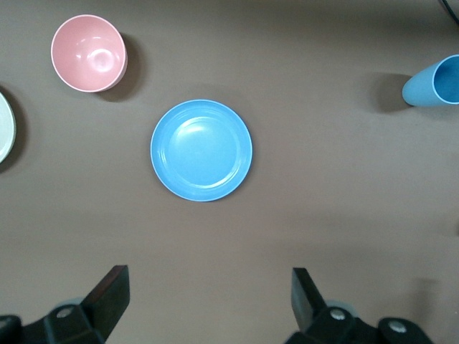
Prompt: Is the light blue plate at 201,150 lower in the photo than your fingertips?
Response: no

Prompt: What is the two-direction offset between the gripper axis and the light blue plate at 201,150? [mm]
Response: 45mm to the left / 60mm up

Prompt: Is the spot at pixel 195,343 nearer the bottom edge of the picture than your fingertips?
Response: yes

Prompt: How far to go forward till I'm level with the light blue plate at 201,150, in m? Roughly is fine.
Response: 0.41m

